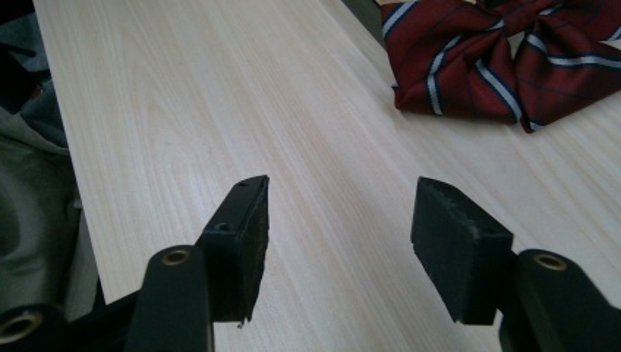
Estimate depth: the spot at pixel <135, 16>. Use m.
0.266 m
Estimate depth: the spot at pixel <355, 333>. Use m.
0.161 m
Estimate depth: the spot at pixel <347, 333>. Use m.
0.162 m
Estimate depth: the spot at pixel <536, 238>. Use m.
0.162 m
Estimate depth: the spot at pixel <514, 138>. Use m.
0.180 m
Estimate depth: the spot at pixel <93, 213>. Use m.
0.211 m
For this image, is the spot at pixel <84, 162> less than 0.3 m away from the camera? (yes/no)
yes
